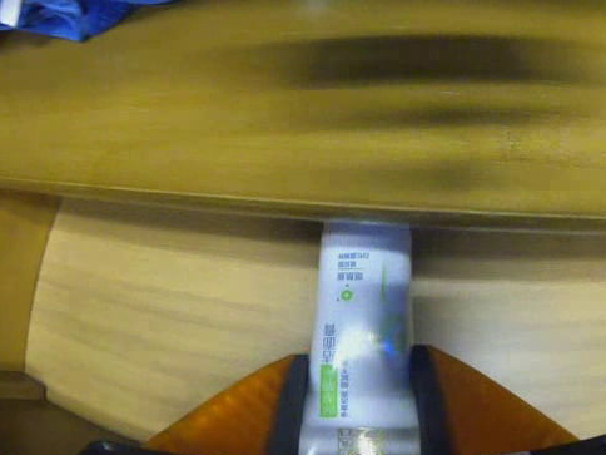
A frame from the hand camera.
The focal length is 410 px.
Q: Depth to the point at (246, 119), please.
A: 16.3 centimetres
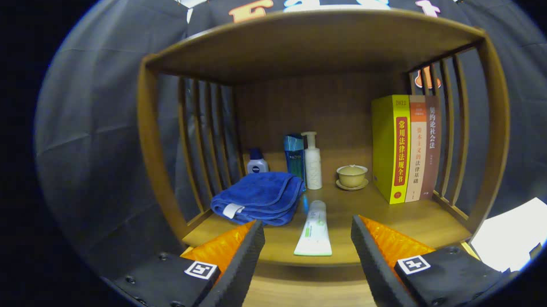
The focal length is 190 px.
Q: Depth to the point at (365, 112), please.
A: 51.4 centimetres
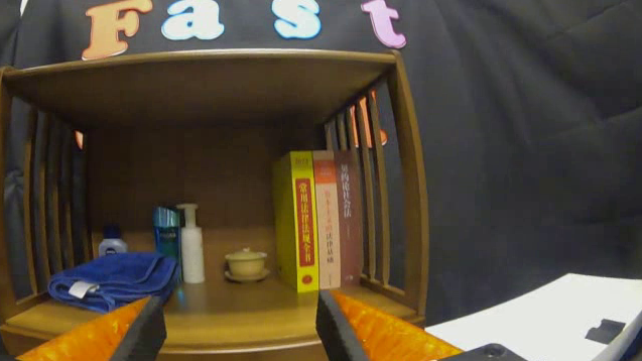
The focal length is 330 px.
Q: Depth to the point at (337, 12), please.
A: 118.6 centimetres
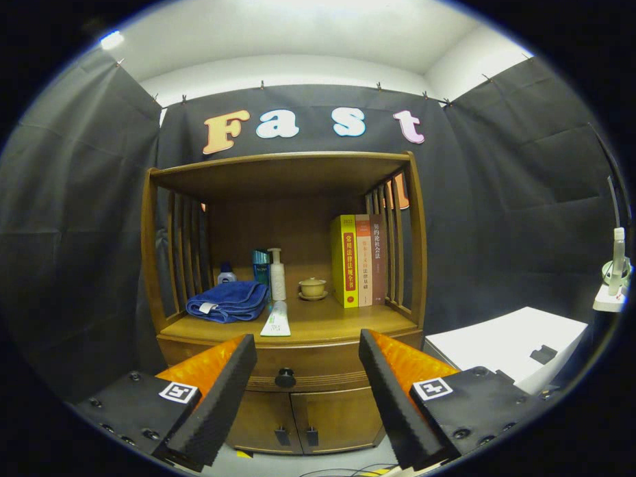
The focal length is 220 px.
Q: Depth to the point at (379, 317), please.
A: 49.9 centimetres
